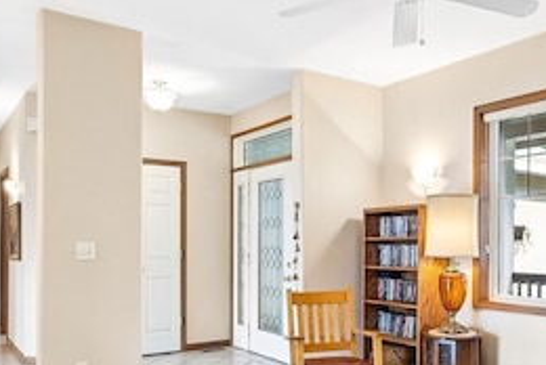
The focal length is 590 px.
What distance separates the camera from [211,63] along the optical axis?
4.98 meters

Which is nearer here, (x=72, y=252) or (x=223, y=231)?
(x=72, y=252)

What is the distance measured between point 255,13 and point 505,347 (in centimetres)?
292

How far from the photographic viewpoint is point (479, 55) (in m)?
4.49

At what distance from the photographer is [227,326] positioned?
655 cm

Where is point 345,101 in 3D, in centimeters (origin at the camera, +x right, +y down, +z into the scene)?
(67, -69, 526)

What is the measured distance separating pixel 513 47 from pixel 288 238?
2.50m

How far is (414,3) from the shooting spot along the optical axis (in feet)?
9.36

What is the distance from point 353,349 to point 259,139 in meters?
2.76

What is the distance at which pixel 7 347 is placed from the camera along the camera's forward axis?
264 inches

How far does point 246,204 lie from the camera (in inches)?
249

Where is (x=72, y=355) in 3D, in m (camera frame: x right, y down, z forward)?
(-1.27, 1.13, 3.84)

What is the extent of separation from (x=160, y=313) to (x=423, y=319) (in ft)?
9.82

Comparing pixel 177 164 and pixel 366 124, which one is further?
pixel 177 164

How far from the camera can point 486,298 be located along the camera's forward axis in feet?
14.1

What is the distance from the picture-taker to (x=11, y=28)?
439cm

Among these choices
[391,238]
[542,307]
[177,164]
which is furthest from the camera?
[177,164]

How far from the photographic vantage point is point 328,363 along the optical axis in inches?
147

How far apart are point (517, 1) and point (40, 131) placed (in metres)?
2.87

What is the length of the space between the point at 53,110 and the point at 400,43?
7.26 feet

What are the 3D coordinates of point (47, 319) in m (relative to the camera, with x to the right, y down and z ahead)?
(-1.39, 0.88, 3.79)

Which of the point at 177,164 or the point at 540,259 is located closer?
the point at 540,259

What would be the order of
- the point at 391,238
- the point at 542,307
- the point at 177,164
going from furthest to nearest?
the point at 177,164 > the point at 391,238 > the point at 542,307
